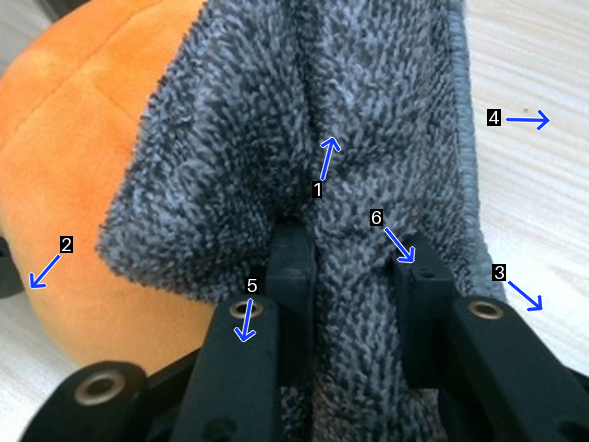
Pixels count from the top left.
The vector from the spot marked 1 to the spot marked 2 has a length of 8.1 cm.
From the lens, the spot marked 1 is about 8.1 cm away.
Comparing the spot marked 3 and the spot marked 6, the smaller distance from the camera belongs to the spot marked 6.
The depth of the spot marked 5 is 6.2 cm.
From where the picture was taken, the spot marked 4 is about 21.7 cm away.
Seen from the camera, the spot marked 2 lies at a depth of 9.9 cm.
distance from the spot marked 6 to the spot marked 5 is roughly 3.7 cm
